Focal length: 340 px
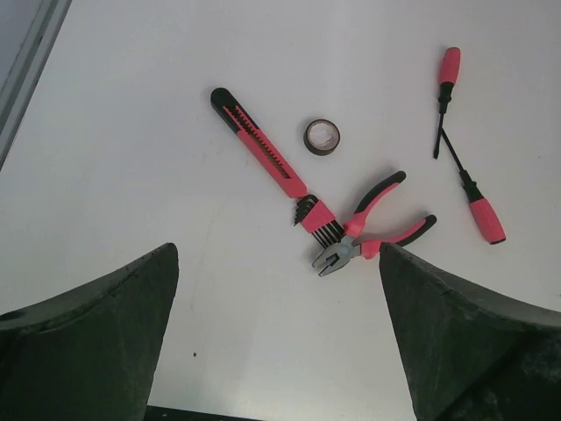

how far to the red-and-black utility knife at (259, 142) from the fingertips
25.5 centimeters
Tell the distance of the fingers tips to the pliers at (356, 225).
23.7 centimeters
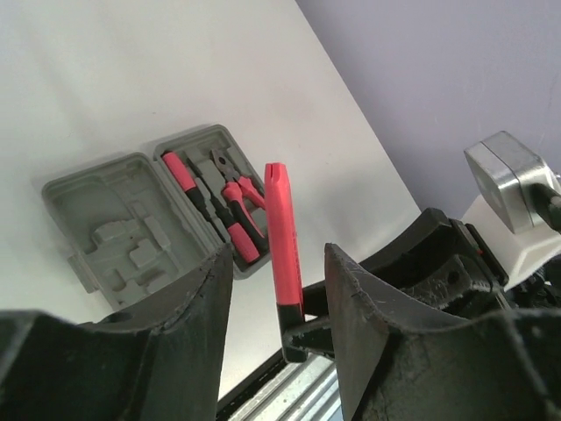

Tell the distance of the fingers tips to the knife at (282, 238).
3.7 centimeters
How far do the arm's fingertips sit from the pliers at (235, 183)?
33.1 centimeters
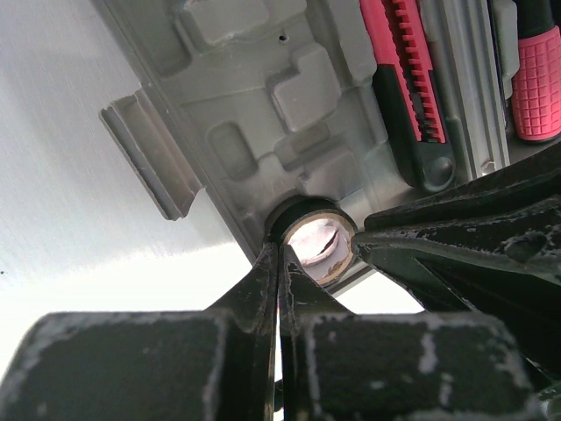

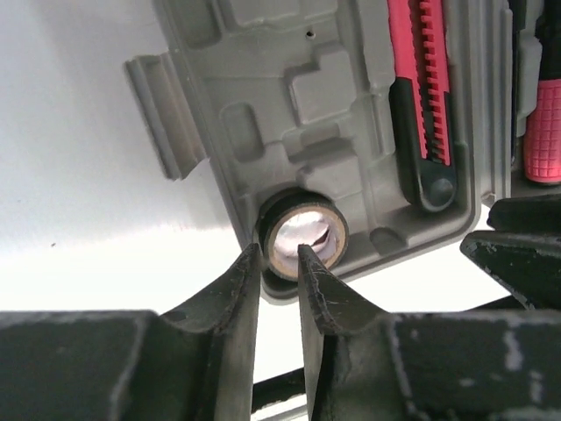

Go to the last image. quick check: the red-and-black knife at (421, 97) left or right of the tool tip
right
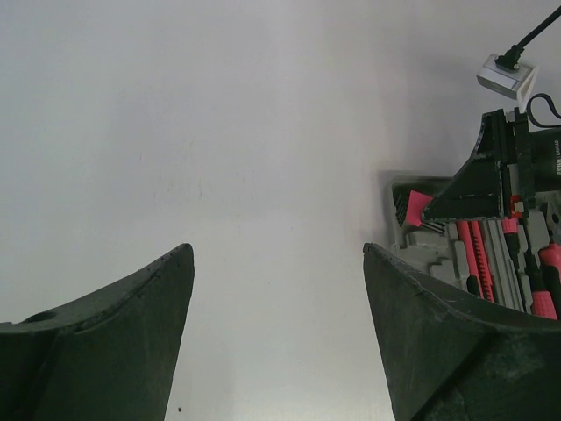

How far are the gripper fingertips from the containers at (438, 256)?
29.2 centimeters
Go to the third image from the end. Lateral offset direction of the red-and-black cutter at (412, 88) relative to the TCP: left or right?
right
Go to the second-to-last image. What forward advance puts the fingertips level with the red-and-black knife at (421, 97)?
5.7 centimeters
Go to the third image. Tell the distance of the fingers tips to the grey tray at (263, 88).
6.9 centimeters
